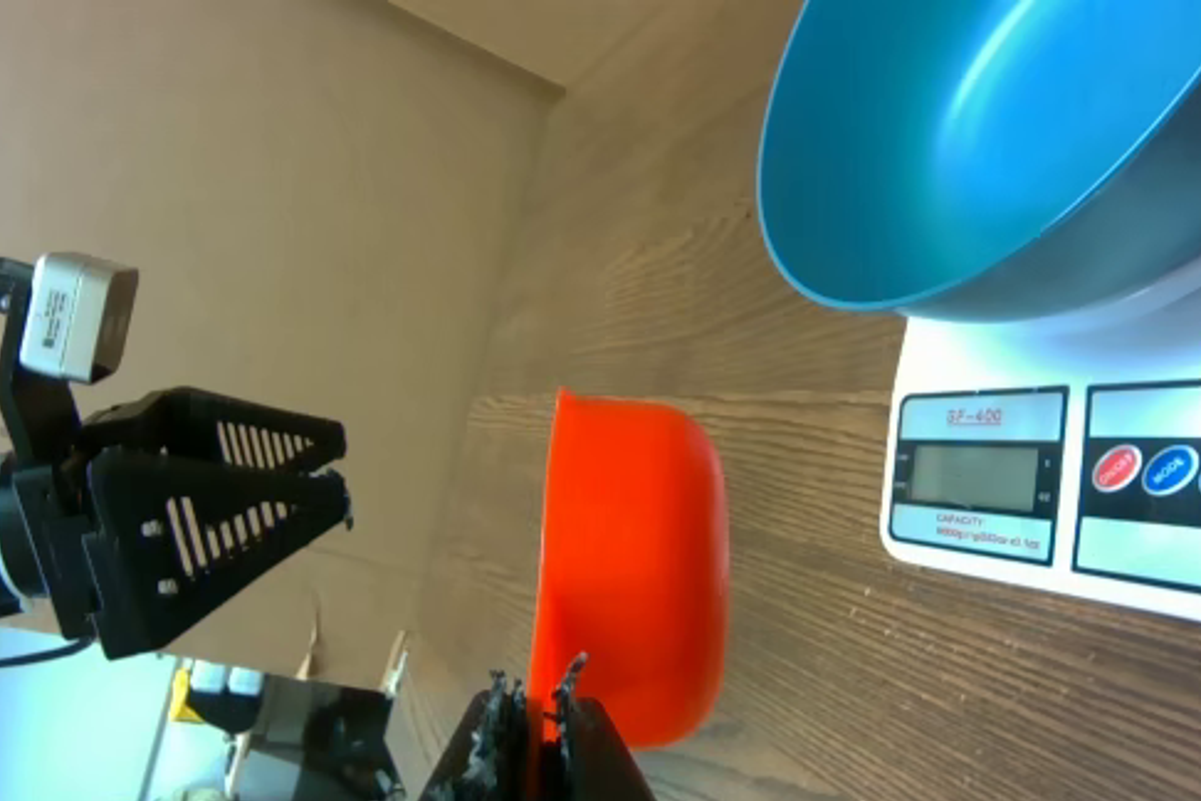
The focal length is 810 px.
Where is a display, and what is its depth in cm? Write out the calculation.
Pixel: (979, 478)
Opposite edges: (972, 508), (975, 446)
Apparent size = √((975 - 972)² + (508 - 446)²) = 62 px
Actual size ≈ 2.1 cm
Distance = focal length · actual size / apparent size = 810 · 2.1 / 62 = 27.4 cm
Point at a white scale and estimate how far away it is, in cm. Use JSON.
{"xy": [1123, 456], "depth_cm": 22.8}
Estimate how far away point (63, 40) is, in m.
0.790
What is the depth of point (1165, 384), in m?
0.220
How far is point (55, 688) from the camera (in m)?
2.462
